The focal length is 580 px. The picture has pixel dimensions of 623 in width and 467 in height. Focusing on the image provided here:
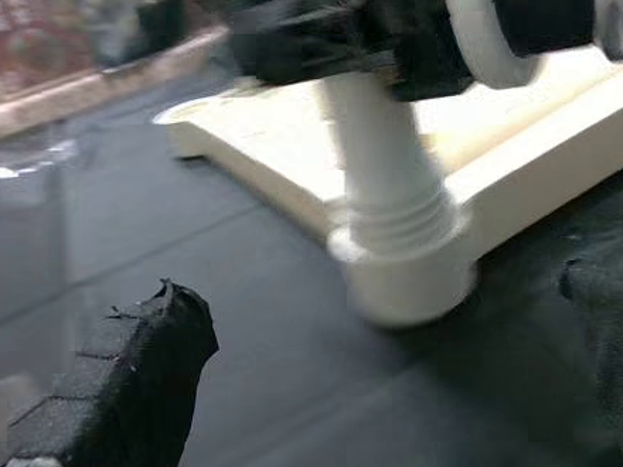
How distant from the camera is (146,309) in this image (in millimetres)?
88

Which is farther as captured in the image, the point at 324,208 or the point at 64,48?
the point at 64,48

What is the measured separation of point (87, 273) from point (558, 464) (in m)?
0.291

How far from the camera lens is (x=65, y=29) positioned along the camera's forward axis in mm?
1074

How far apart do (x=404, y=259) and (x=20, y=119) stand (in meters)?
1.036

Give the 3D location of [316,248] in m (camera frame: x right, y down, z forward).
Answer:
(0.004, 0.008, 0.311)

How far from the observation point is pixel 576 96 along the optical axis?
300 millimetres

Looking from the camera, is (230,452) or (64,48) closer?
(230,452)

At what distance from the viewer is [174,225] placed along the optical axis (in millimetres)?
390

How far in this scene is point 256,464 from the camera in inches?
7.77

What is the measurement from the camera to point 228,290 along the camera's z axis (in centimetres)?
30.1

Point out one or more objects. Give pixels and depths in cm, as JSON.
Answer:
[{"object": "socket", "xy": [397, 273], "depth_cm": 21.8}]

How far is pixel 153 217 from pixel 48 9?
0.820m

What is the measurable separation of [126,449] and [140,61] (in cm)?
114.7

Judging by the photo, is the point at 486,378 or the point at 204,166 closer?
the point at 486,378

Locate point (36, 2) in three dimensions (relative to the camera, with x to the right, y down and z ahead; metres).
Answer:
(-0.469, -0.397, 1.045)

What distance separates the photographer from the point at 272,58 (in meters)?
0.175

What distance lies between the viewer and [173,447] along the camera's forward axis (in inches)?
3.48
